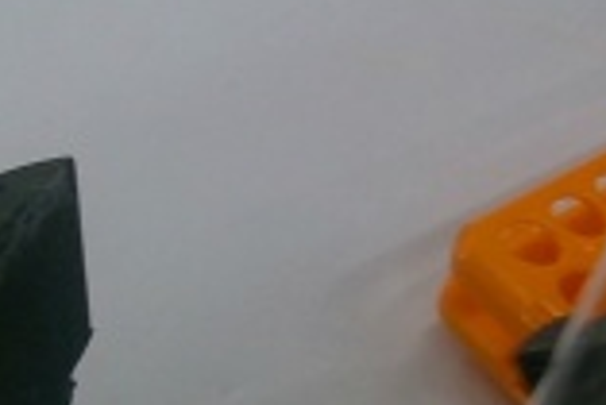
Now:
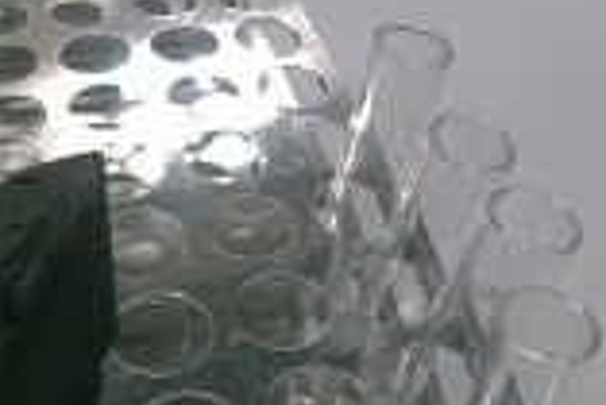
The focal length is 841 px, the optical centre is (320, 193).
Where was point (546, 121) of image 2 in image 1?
[149, 166]
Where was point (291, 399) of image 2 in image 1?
out of view
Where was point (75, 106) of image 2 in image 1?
out of view
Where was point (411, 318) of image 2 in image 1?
out of view
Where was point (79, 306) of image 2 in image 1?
on the gripper
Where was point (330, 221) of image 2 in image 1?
out of view
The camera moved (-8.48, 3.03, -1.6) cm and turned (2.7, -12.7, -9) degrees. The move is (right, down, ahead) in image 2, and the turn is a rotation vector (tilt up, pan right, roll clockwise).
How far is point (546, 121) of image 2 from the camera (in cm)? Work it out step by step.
In image 1: (149, 166)
Lens distortion: small
Without the rotation = (149, 166) rotated by (-2.7, 12.7, 9) degrees = (340, 194)
Shift in x = 340 - 546 = -206 px
Pixels from centre = 340 - 320 = 20 px
Depth = (focal length * move right - pixels from centre * move ahead) / shift = (841 * (-8.48) - 20 * (-1.6)) / (-206) = (-7131.68 - (-32)) / (-206) = -7099.68 / (-206) = 34.5 cm
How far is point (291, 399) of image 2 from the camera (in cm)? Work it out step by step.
In image 1: out of view, so can't triangulate
Estimated depth ≈ 14.8 cm
